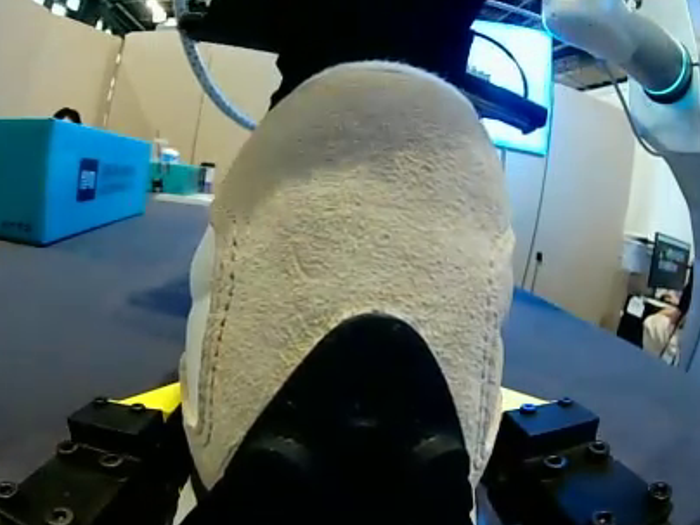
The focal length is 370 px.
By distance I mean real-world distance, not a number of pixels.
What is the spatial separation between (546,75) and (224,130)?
6.453 feet

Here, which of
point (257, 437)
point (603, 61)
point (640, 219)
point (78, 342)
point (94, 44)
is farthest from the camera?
point (640, 219)

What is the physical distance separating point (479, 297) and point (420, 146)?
3.6cm

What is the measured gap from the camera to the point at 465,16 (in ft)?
0.277

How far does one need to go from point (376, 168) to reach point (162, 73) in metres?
2.806

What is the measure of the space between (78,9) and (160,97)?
3566 mm

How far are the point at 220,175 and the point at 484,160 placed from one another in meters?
2.433

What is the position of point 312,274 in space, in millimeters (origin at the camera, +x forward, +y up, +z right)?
(74, -2, -7)

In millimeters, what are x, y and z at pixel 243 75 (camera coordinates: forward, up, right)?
(2153, 1250, -710)

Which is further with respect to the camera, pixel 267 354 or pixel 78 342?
pixel 78 342

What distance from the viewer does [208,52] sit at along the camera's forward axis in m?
2.127

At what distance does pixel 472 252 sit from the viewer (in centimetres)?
7.9

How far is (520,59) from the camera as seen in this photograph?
4.680 feet

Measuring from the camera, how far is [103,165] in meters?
0.419

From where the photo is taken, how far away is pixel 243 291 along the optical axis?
7.5cm

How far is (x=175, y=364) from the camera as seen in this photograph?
175 mm

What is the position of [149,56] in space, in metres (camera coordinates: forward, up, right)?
(2.107, 1.517, -1.482)

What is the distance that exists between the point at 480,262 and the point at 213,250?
6.1 centimetres

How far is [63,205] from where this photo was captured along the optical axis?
327 mm

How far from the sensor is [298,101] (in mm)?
77

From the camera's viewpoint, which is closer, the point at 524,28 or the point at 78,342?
the point at 78,342

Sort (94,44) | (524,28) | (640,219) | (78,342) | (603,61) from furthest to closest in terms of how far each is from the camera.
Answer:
(640,219) > (94,44) > (524,28) > (603,61) > (78,342)

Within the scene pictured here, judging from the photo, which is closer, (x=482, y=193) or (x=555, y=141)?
(x=482, y=193)
